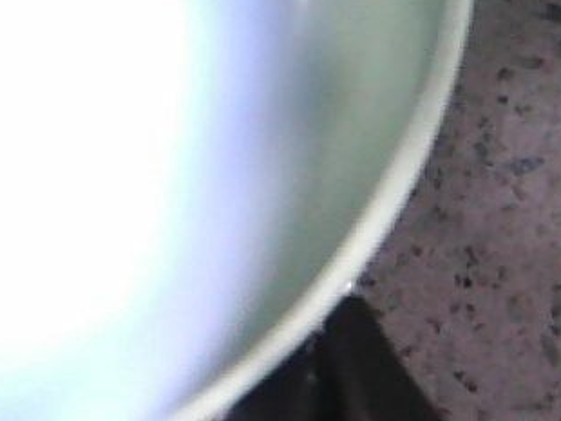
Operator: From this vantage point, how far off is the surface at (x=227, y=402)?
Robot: Around 95 mm.
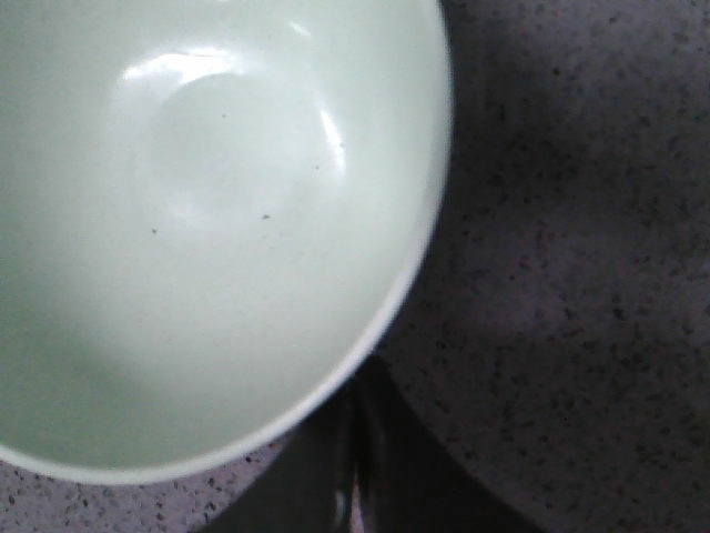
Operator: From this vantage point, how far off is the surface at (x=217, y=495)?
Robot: Around 157 mm.
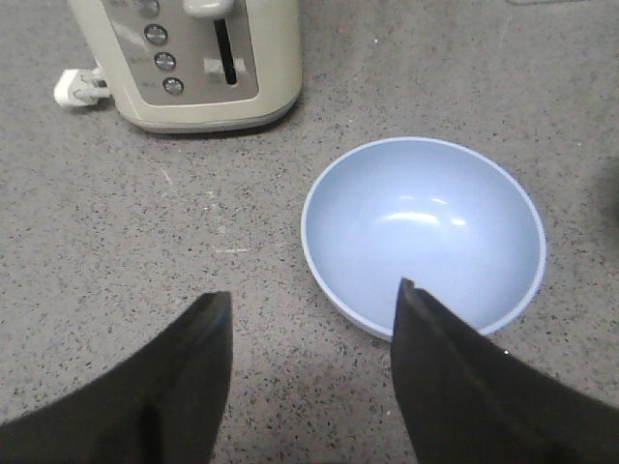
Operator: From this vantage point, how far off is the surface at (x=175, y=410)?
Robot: Around 79 mm.
